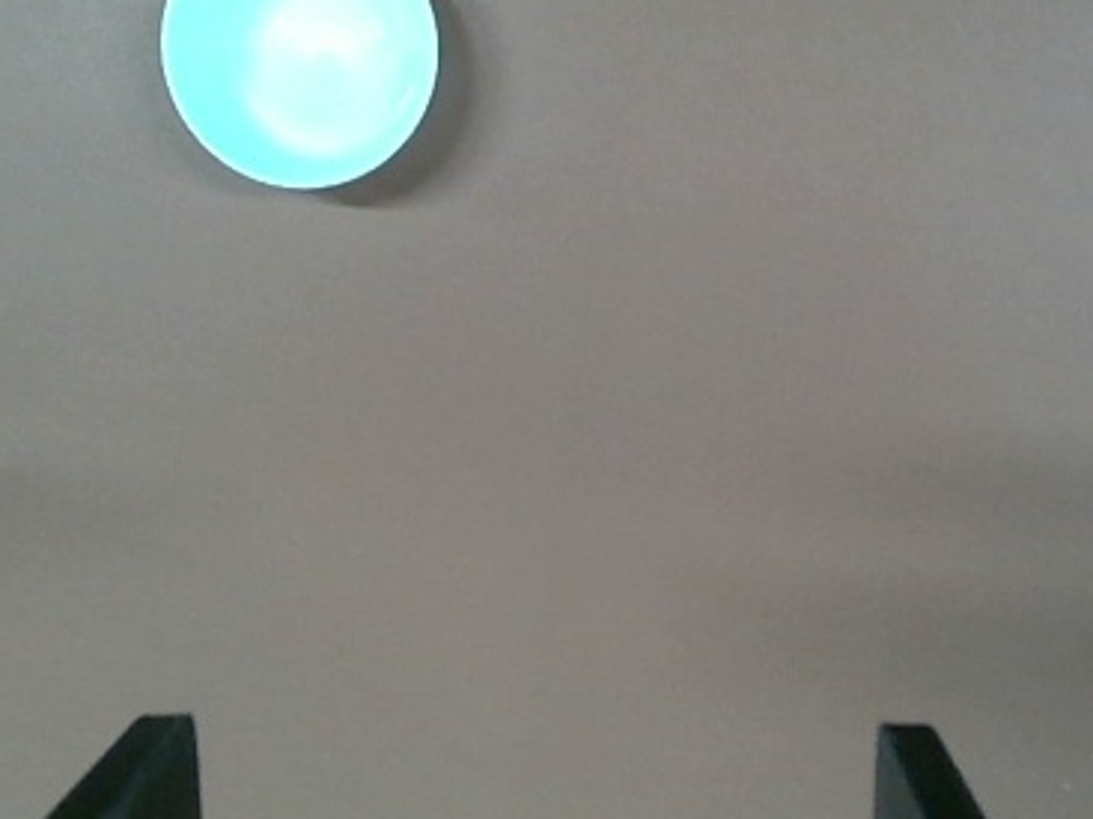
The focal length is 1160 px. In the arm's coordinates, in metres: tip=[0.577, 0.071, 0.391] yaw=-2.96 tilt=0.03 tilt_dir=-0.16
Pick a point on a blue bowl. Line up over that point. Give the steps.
Blue bowl: pixel (296, 25)
Spot straight below the gripper: (614, 365)
Error right in the image ≈ -0.144 m
Error up in the image ≈ 0.162 m
Image right, in the arm's axes = (cos(yaw), sin(yaw)) = (cos(-2.96), sin(-2.96)) = (-0.984, -0.181)
Image up, in the arm's axes = (-sin(yaw), cos(yaw)) = (0.181, -0.984)
Move = error right · image right + error up · image up = -0.144 · (-0.984, -0.181) + 0.162 · (0.181, -0.984) = (0.171, -0.133) m
Goal = tip + move = (0.577, 0.071) + (0.171, -0.133) = (0.748, -0.062) m
Length of the move = √(0.171² + (-0.133)²) = 0.217 m
Lined up to begin with (within 0.02 m)? 0.217 ≥ 0.02, so no
